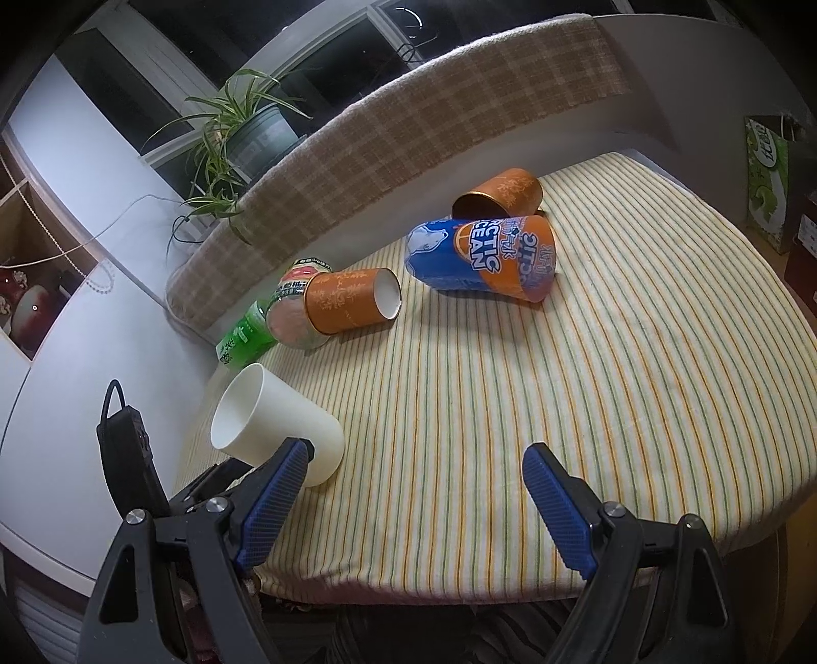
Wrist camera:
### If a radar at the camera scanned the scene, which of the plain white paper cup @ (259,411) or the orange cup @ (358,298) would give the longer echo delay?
the orange cup

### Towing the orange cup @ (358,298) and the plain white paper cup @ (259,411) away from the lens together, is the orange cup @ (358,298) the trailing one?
no

